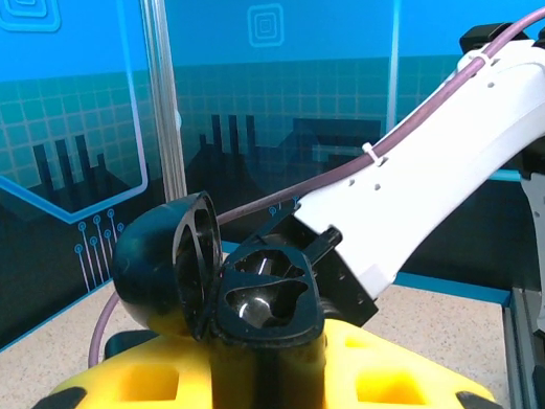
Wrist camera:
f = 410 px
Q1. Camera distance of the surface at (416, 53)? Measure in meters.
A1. Approximately 0.680 m.

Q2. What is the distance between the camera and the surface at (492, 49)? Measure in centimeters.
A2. 25.3 cm or so.

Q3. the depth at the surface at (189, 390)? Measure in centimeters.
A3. I'd estimate 6.2 cm.

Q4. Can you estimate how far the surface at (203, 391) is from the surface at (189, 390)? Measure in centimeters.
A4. Roughly 0.2 cm.

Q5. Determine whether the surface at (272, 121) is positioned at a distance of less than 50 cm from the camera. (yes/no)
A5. no

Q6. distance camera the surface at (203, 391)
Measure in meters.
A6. Estimated at 0.062 m.

